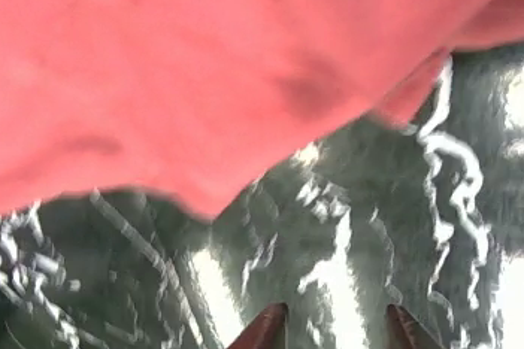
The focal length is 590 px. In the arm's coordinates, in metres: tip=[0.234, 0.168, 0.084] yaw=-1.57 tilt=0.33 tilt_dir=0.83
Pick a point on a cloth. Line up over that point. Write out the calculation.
Cloth: at (69, 35)
Spot straight below the gripper: (391, 166)
Offset right in the image ≈ -0.113 m
Offset up in the image ≈ 0.042 m
Image right, in the arm's axes = (cos(yaw), sin(yaw)) = (cos(-1.57), sin(-1.57)) = (0.001, -1.000)
Image up, in the arm's axes = (-sin(yaw), cos(yaw)) = (1.000, 0.001)
Move = offset right * image right + offset up * image up = -0.113 * (0.001, -1.000) + 0.042 * (1.000, 0.001) = (0.042, 0.113) m
Target = tip + move = (0.234, 0.168) + (0.042, 0.113) = (0.276, 0.281) m
Distance to move = sqrt(0.042^2 + 0.113^2) = 0.121 m
Lined up already (within 0.02 m)? 0.121 >= 0.02, so no
